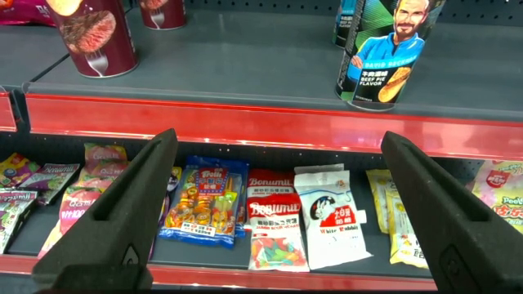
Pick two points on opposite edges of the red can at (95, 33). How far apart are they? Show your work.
Real span ≈ 6.4 cm
Edges: (64, 42), (126, 25)
Span in the image = √((126 - 64)² + (42 - 25)²) = 64 px
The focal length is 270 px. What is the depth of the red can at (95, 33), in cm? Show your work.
Depth = focal length · real span / span in the image = 270 · 6.4 / 64 = 27.0 cm
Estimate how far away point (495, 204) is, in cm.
53.2
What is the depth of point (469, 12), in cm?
47.1
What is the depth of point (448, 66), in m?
0.35
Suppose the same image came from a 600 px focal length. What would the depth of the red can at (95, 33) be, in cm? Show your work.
Depth = focal length · real span / span in the image = 600 · 6.4 / 64 = 60.0 cm
